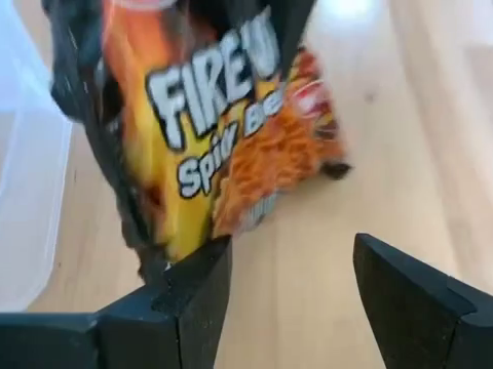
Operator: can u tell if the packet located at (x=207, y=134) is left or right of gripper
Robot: left
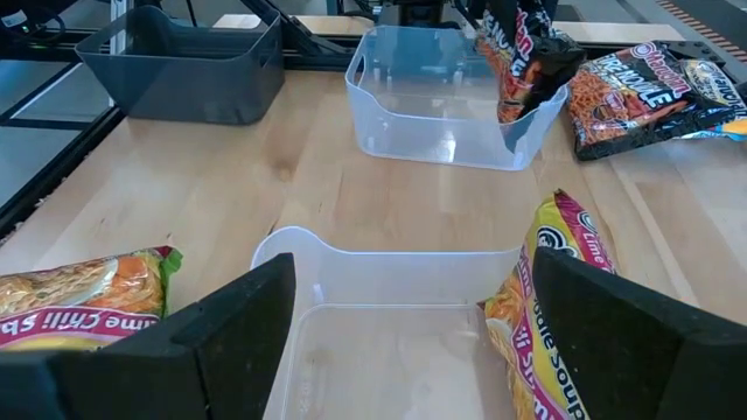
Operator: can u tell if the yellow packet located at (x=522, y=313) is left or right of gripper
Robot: right
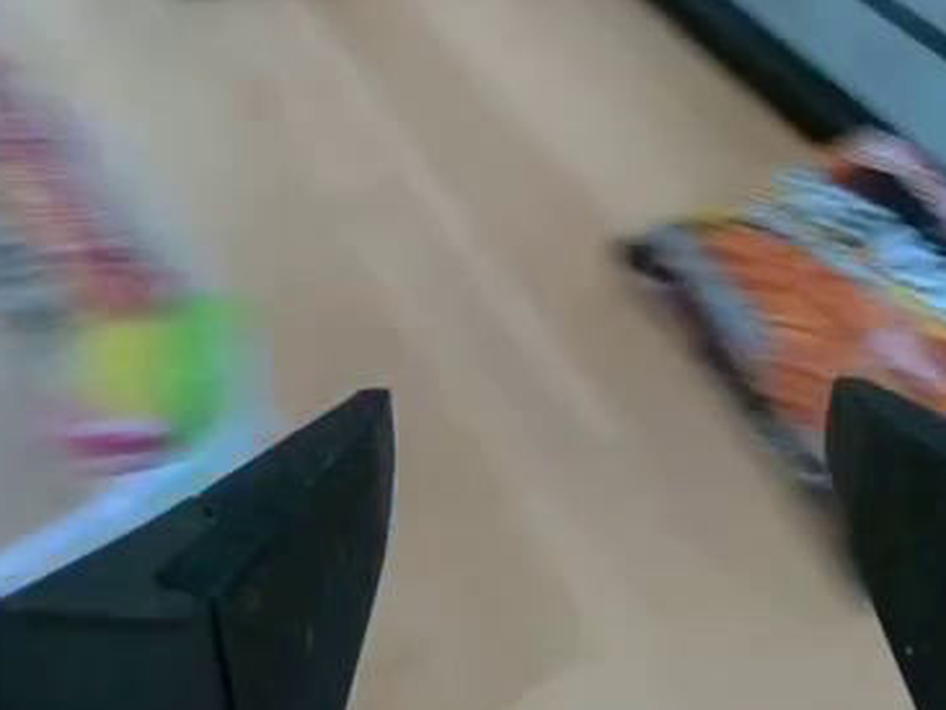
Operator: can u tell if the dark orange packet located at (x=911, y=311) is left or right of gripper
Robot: right
